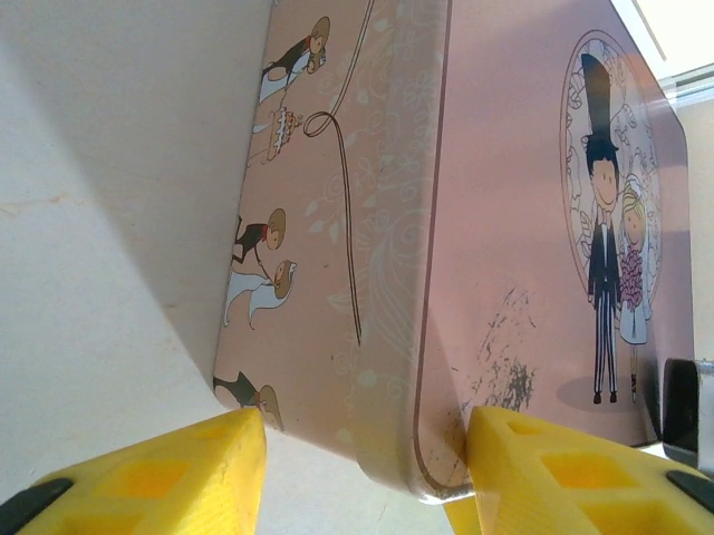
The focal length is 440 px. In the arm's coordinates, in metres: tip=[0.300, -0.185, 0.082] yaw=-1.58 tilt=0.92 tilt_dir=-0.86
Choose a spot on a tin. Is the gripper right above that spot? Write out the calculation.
Tin: at (501, 222)
Spot straight below the gripper: (364, 429)
Error right in the picture ≈ 0.035 m
Error up in the picture ≈ 0.046 m
Picture right, in the arm's axes = (cos(yaw), sin(yaw)) = (cos(-1.58), sin(-1.58)) = (-0.009, -1.000)
Picture up, in the arm's axes = (-sin(yaw), cos(yaw)) = (1.000, -0.009)
Move = error right * picture right + error up * picture up = 0.035 * (-0.009, -1.000) + 0.046 * (1.000, -0.009) = (0.046, -0.035) m
Target = tip + move = (0.300, -0.185) + (0.046, -0.035) = (0.346, -0.220) m
Length of the move = sqrt(0.046^2 + (-0.035)^2) = 0.058 m
Lined up (within 0.02 m)? 0.058 >= 0.02, so no
